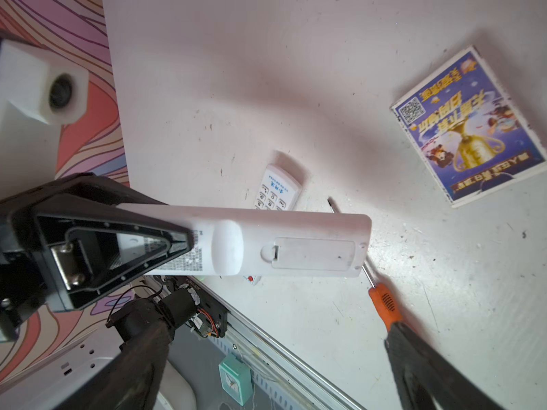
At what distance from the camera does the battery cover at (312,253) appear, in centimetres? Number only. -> 16.2
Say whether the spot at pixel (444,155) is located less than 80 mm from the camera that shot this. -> No.
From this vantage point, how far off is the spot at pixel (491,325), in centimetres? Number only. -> 19.5
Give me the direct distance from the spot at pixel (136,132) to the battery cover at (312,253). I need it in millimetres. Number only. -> 477
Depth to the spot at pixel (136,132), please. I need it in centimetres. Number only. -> 48.1
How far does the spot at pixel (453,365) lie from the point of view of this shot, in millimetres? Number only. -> 221
